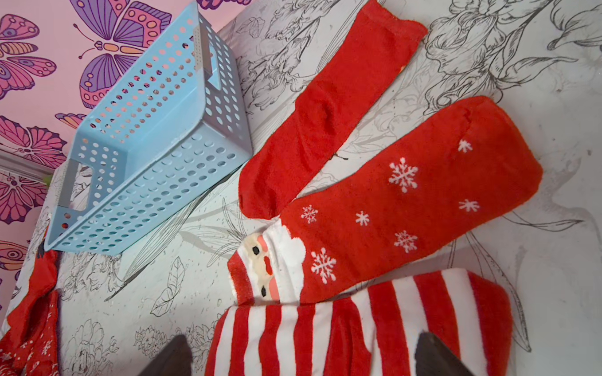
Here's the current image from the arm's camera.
Question: Next: the spot at 19,353 or the striped sock at 344,359, which is closer to the camera? Format: JSON
Answer: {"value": "striped sock at 344,359"}

Question: distance camera the spot at 412,294
(in inches) Roughly is fine. Format: JSON
Answer: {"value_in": 7}

Question: i need the depth for the spot at 13,20
(in inches) Roughly is fine. Format: JSON
Answer: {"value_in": 20}

Question: Measure the striped sock at 344,359 to the spot at 207,361, straight line. (in inches) Roughly is fine. Format: JSON
Answer: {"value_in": 6}

Question: Straight-line distance, the spot at 139,185 to the spot at 50,283 (inches)? Roughly is fine. Format: JSON
Answer: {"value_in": 14}

